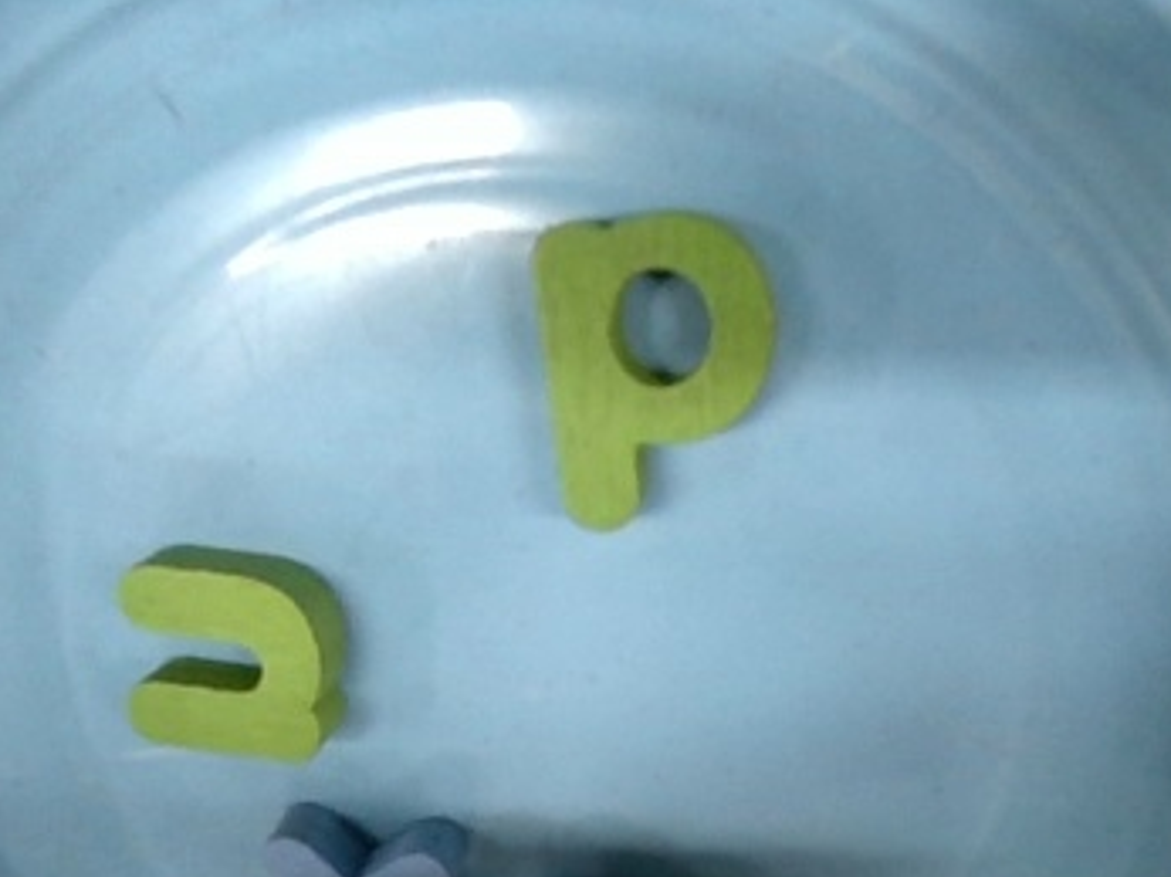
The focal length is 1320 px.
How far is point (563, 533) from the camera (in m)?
0.153
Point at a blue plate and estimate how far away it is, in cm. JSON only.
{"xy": [106, 181], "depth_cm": 14.0}
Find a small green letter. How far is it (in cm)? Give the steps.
Location: (610, 401)
Edge pixels: (548, 381), (770, 354)
Apparent span = sqrt((770 - 548)**2 + (381 - 354)**2) = 224 px
Actual span ~ 2.3 cm
Distance from the camera = focal length * actual span / apparent span = 1320 * 2.3 / 224 = 13.6 cm
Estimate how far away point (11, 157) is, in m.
0.137
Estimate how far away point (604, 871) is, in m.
0.167
